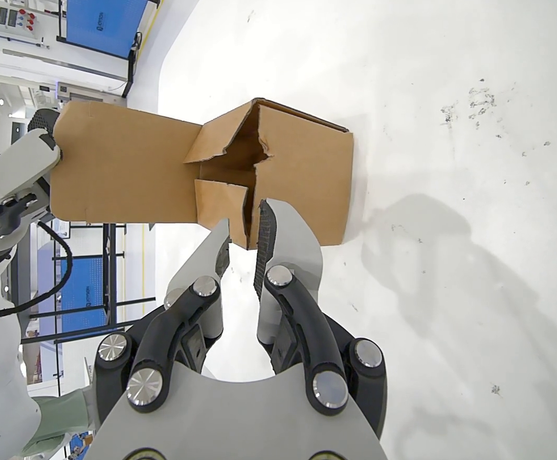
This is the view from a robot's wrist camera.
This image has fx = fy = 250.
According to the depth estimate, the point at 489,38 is 0.12 m from the camera.
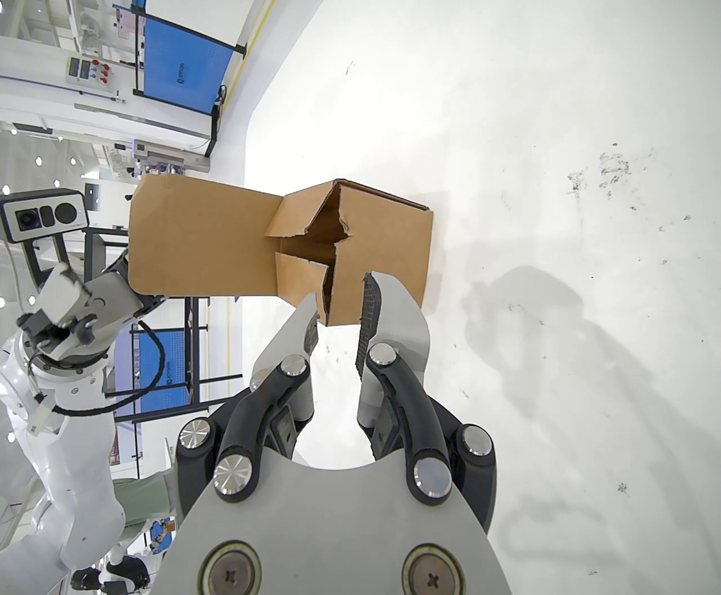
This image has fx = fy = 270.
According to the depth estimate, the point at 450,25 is 0.17 m from the camera.
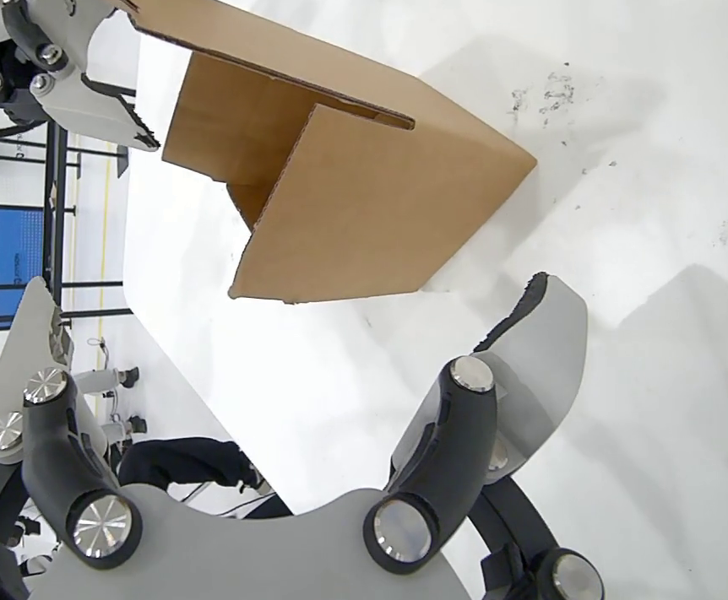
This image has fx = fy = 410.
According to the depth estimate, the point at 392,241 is 0.16 m from the camera.
